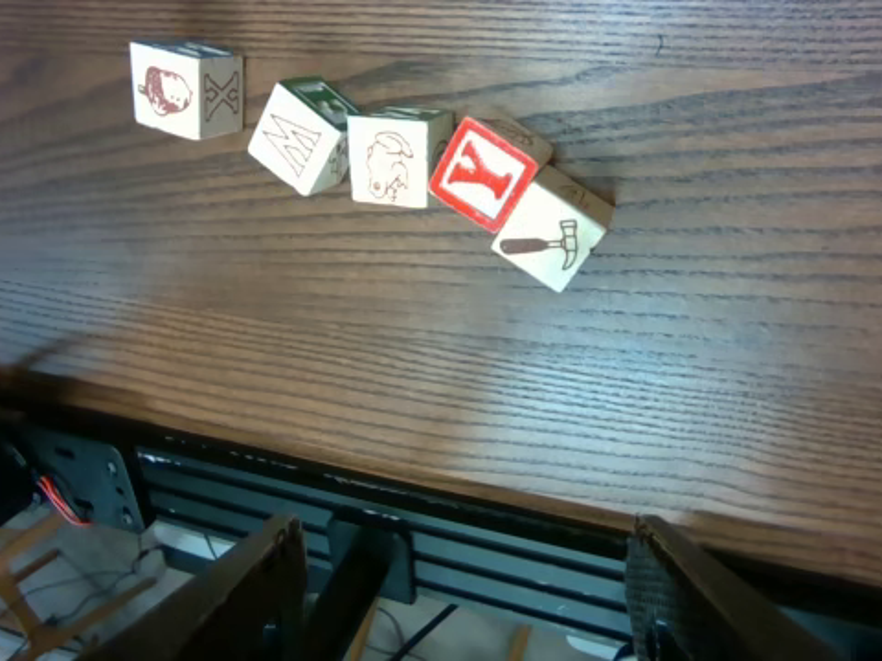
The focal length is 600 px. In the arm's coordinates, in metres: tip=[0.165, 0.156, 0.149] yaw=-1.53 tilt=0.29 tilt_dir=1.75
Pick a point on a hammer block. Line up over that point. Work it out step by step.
Hammer block: pixel (552, 232)
Where the gripper would land: (571, 266)
Offset right in the picture ≈ -0.008 m
Offset up in the picture ≈ 0.011 m
Picture right, in the arm's axes = (cos(yaw), sin(yaw)) = (cos(-1.53), sin(-1.53)) = (0.041, -0.999)
Picture up, in the arm's axes = (-sin(yaw), cos(yaw)) = (0.999, 0.041)
Move = offset right * picture right + offset up * picture up = -0.008 * (0.041, -0.999) + 0.011 * (0.999, 0.041) = (0.011, 0.008) m
Target = tip + move = (0.165, 0.156) + (0.011, 0.008) = (0.176, 0.164) m
Distance to move = sqrt(0.011^2 + 0.008^2) = 0.014 m
Lined up already (within 0.02 m)? 0.014 < 0.02, so yes
